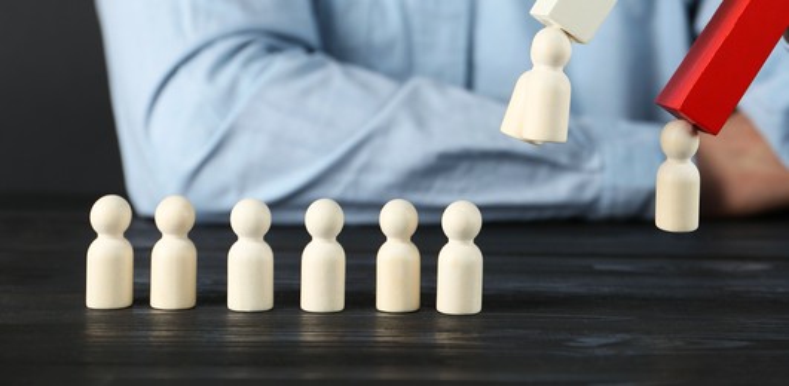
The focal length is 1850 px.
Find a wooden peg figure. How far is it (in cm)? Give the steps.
Pixel: (543, 92)
Edges: (531, 141), (557, 27)
Span in the image = √((557 - 531)² + (141 - 27)²) = 117 px
Physical span ≈ 5.2 cm
Depth = focal length · physical span / span in the image = 1850 · 5.2 / 117 = 82.2 cm
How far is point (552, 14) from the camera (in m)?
0.796
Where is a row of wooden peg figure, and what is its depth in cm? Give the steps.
Pixel: (262, 257)
Edges: (89, 257), (482, 260)
Span in the image = √((482 - 89)² + (260 - 257)²) = 393 px
Physical span ≈ 18.5 cm
Depth = focal length · physical span / span in the image = 1850 · 18.5 / 393 = 87.1 cm
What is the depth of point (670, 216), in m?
0.854
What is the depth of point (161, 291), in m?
0.873
